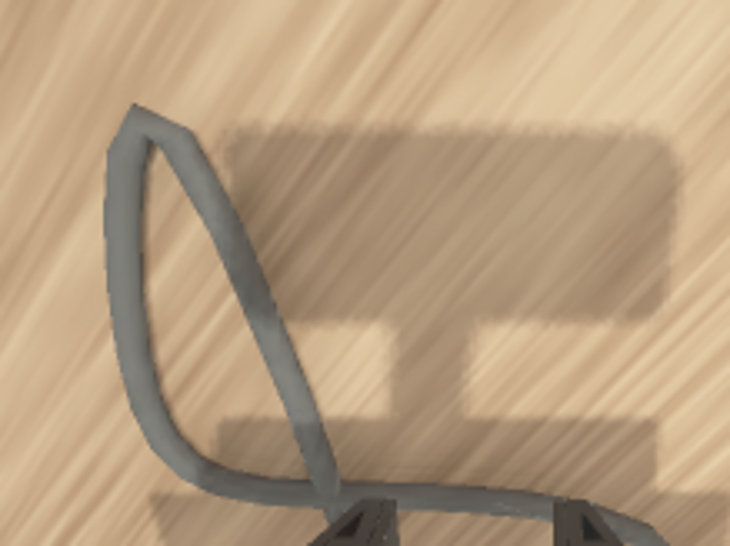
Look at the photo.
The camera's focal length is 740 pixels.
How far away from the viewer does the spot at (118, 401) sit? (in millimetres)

~158 mm

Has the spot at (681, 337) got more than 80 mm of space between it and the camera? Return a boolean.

true

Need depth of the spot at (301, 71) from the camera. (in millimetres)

~126 mm

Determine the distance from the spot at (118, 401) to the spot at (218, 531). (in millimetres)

~35 mm

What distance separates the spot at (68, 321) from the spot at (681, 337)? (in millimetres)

~113 mm

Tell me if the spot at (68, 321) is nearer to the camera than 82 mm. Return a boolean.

false

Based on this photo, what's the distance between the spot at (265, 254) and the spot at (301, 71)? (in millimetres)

~33 mm

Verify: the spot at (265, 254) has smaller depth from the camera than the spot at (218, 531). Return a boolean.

true

